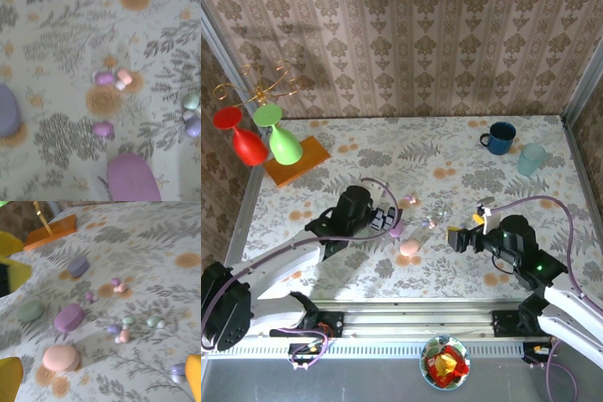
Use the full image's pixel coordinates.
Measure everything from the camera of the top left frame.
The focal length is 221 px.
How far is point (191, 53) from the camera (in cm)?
28.6
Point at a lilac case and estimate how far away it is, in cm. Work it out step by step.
Position in the image: (134, 185)
Endpoints: (112, 195), (155, 179)
Apparent span = √((155 − 112)² + (195 − 179)²) = 46 px
Actual span ≈ 4.0 cm
Depth = focal length × actual span ÷ apparent span = 221 × 4.0 ÷ 46 = 19.2 cm
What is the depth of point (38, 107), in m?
0.254
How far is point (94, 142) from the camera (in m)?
0.234
